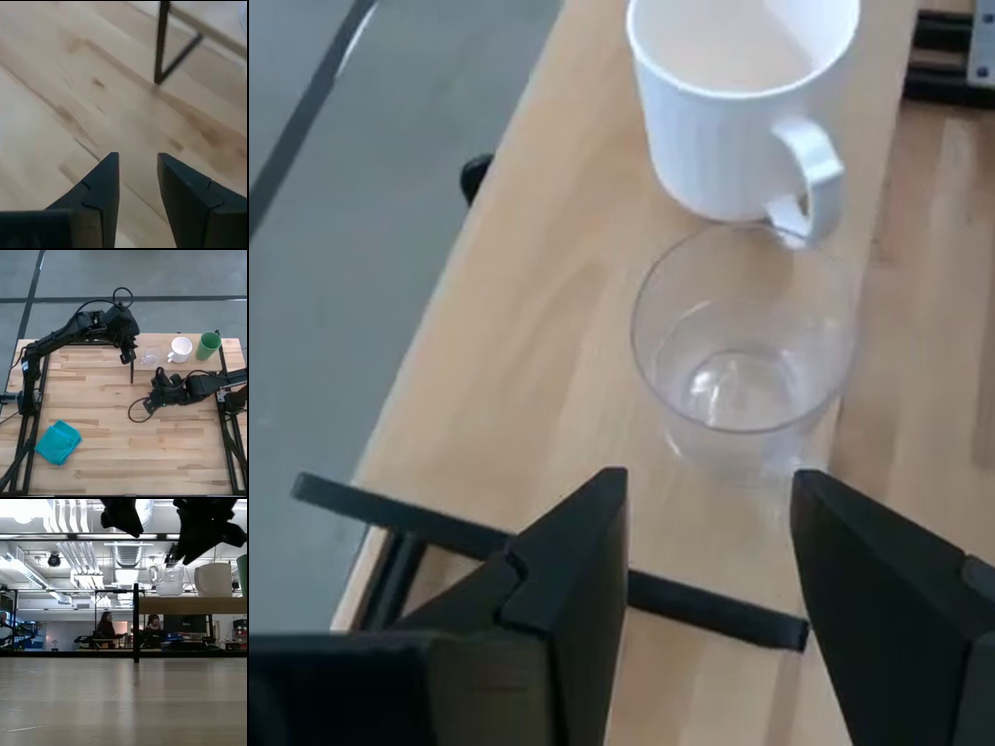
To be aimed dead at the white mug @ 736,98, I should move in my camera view up.
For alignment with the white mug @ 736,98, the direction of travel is right.
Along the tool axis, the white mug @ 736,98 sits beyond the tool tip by 0.156 m.
